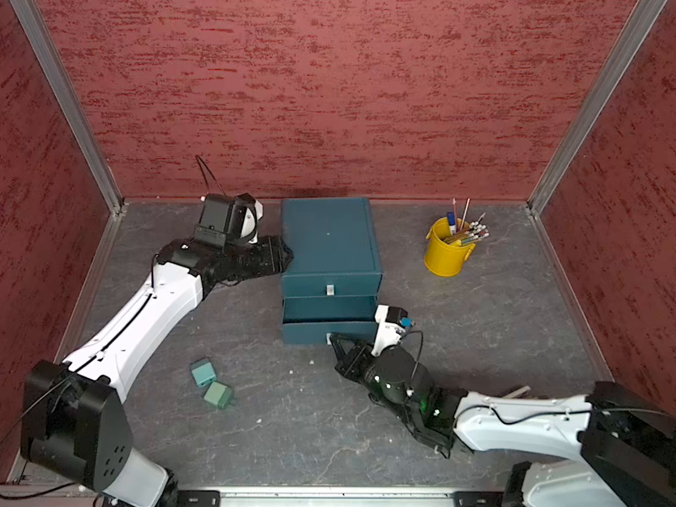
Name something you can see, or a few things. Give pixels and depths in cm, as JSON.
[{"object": "upper teal drawer", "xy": [306, 284], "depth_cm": 82.8}, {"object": "pens in cup", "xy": [468, 231], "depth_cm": 94.9}]
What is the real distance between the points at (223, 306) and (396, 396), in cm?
50.6
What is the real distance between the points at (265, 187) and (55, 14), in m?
0.61
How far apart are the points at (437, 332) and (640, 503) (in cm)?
54.9
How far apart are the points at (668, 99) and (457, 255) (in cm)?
48.6
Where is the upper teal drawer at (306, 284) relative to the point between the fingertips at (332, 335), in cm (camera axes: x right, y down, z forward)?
-5.0, -9.4, 0.2
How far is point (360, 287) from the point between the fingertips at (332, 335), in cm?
10.5
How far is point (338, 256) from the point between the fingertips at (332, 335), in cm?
14.7
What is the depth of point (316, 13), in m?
0.87
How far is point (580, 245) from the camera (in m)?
1.09
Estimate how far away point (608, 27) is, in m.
0.90
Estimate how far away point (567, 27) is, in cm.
89.7
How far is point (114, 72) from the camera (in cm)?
97.1
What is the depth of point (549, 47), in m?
0.93
